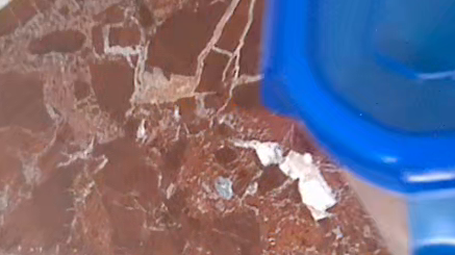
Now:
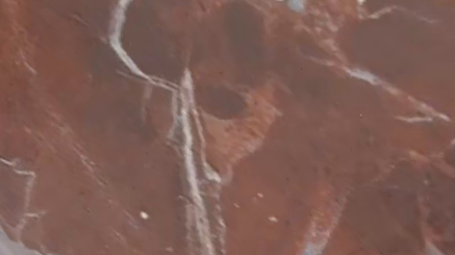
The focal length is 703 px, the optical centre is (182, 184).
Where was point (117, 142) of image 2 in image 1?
out of view
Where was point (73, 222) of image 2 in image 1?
out of view
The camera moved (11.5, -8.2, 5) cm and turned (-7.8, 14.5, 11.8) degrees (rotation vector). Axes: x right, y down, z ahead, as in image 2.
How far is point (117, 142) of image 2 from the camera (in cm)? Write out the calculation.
Match in image 1: out of view, so can't triangulate
Depth by eye ~ 21.3 cm
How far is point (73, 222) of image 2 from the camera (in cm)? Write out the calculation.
Match in image 1: out of view, so can't triangulate
Depth by eye ~ 21.1 cm
